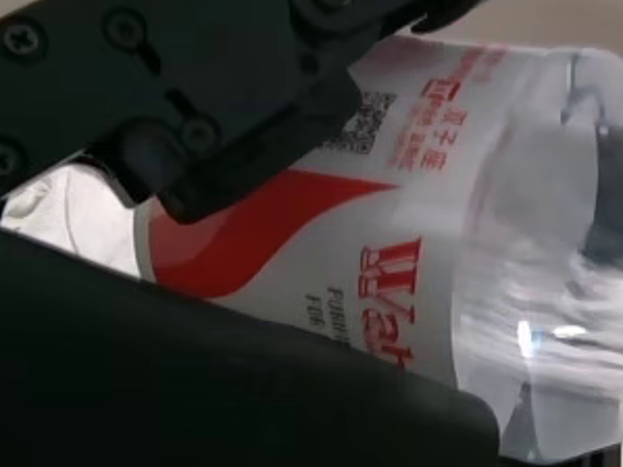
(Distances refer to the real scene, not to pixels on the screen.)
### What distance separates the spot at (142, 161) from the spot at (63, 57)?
roughly 1.2 cm

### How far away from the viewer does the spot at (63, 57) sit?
roughly 7.6 cm

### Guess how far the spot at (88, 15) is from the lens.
roughly 7.6 cm

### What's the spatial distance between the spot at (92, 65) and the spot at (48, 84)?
roughly 0.4 cm

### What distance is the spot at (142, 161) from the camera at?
roughly 8.2 cm

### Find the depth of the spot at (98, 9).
roughly 7.7 cm

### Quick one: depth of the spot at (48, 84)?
roughly 7.5 cm

